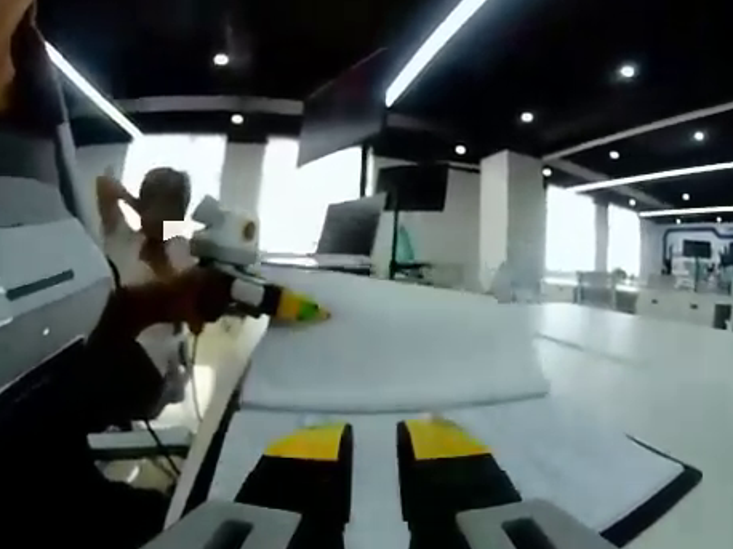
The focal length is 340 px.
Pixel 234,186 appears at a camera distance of 4.55 meters.
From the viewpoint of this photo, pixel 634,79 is 2.21 meters away.
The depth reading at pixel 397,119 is 4.24 meters.
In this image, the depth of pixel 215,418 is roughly 0.24 meters.
